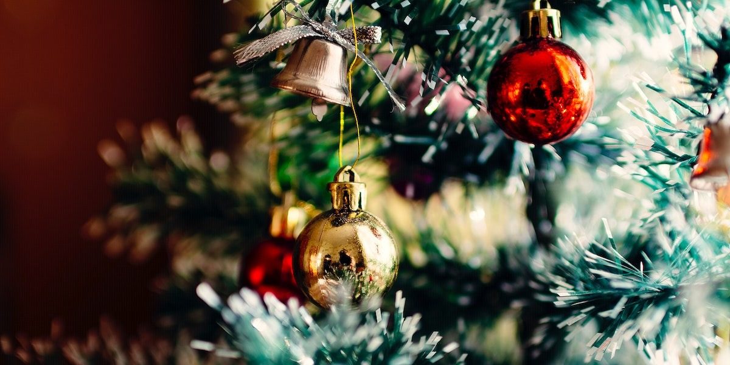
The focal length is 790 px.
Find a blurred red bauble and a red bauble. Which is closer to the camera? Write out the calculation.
Blurred red bauble: at (271, 269), depth ~ 29.9 cm
Red bauble: at (540, 91), depth ~ 23.4 cm
Comparison: 23.4 < 29.9
Closer to the camera: red bauble
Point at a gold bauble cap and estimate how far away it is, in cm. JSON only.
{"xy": [288, 218], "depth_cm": 31.1}
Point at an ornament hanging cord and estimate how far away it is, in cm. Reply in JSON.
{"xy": [273, 160], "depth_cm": 32.1}
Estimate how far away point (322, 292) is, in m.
0.243
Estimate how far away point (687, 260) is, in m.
0.244
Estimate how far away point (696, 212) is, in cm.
25.4
